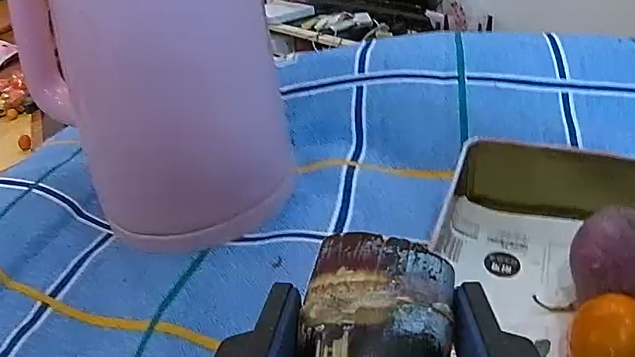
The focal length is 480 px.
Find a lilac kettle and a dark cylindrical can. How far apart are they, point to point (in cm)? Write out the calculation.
Lilac kettle: at (151, 43), depth ≈ 20.9 cm
Dark cylindrical can: at (375, 322), depth ≈ 9.7 cm
Offset in the image plane ≈ 14.4 cm
Depth offset = 20.9 − 9.7 = 11.2 cm
Distance = √(offset in the image plane² + depth offset²) = √(14.4² + 11.2²) = 18.2 cm
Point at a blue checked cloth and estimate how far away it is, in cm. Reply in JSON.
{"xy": [56, 299], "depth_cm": 21.8}
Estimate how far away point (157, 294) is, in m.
0.227
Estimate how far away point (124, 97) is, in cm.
21.9
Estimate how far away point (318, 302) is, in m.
0.105
